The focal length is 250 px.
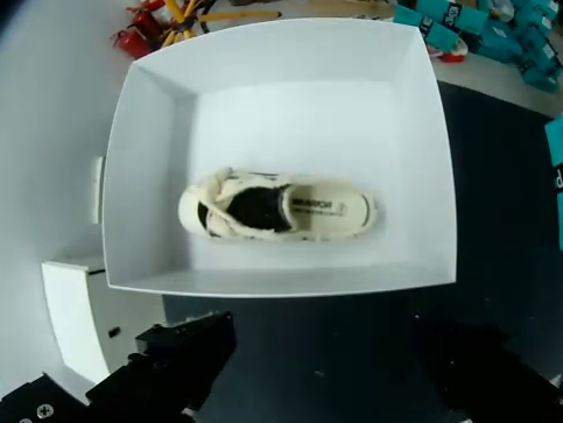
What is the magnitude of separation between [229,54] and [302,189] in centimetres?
21.9

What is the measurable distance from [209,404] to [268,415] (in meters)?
0.119

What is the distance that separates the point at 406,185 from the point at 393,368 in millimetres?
291

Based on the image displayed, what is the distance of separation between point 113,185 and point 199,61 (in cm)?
20.2

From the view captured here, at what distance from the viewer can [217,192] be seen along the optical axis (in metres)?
0.287

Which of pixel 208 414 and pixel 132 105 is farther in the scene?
pixel 208 414

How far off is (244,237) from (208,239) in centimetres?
11.2

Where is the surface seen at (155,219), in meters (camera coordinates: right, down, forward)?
(-0.197, 0.009, 0.347)

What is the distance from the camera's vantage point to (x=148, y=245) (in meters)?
0.324

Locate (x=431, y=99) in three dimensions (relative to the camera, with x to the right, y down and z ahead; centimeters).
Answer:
(15.1, -12.2, 20.4)

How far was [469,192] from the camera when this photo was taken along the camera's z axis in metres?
0.307

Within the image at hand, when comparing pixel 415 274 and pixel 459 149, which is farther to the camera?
pixel 459 149

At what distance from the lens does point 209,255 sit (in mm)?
361

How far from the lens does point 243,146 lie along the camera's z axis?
0.364 m

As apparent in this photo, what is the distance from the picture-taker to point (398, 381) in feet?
0.990

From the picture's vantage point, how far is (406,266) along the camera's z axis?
28.3 cm

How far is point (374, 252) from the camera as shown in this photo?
1.061ft

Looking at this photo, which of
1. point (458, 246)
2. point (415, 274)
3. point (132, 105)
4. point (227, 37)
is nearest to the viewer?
point (415, 274)

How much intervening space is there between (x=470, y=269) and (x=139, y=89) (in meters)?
0.577

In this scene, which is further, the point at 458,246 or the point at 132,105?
the point at 458,246

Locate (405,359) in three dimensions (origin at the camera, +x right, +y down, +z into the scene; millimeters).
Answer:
(189, 236, 304)

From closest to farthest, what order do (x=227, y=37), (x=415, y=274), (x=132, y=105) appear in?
1. (x=415, y=274)
2. (x=227, y=37)
3. (x=132, y=105)

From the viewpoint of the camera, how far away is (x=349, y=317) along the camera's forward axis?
32.4 centimetres
